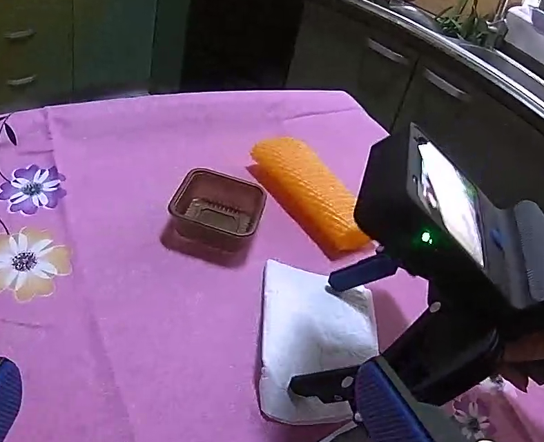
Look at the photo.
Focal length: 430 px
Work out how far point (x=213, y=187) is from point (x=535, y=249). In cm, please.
26.1 centimeters

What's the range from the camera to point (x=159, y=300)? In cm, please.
28.4 centimeters

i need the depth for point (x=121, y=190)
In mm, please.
355 millimeters

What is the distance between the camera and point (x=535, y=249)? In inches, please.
7.7 inches

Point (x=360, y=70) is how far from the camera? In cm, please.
106.0 centimeters

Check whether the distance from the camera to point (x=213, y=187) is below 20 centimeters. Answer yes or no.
no

